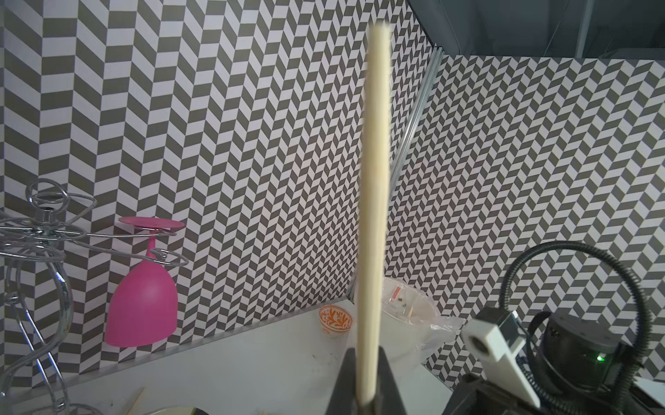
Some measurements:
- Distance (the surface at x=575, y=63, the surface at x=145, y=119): 93.4 cm.
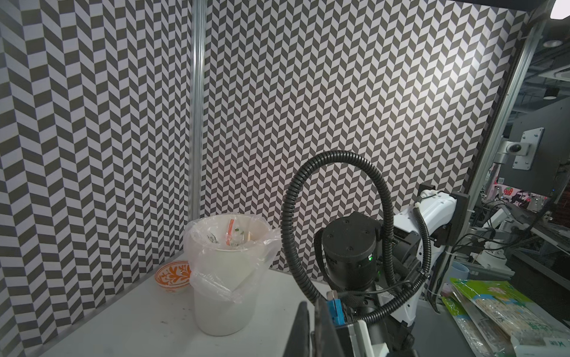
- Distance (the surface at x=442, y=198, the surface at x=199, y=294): 55.5 cm.
